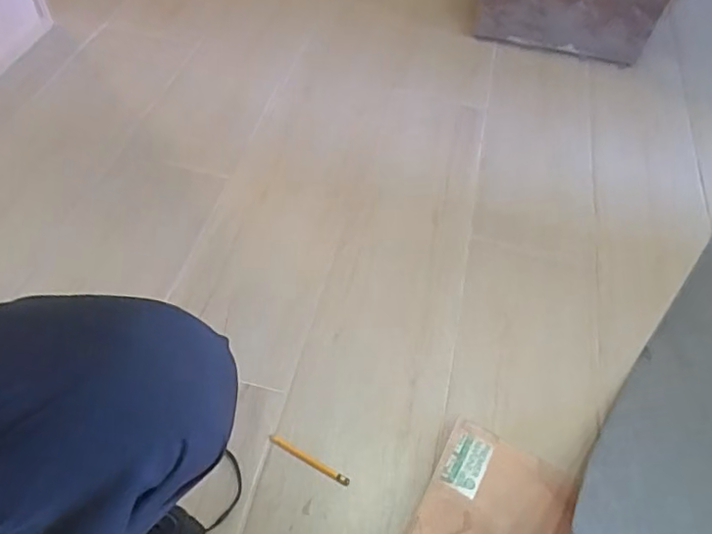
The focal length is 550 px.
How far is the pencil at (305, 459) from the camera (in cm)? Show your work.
Edge pixels: (269, 436), (349, 484)
Physical size parallel to the image plane ≈ 11.0 cm
Size in the image = √((349 − 269)² + (484 − 436)²) = 93 px
Depth = focal length × physical size / size in the image = 550 × 11.0 / 93 = 65.1 cm
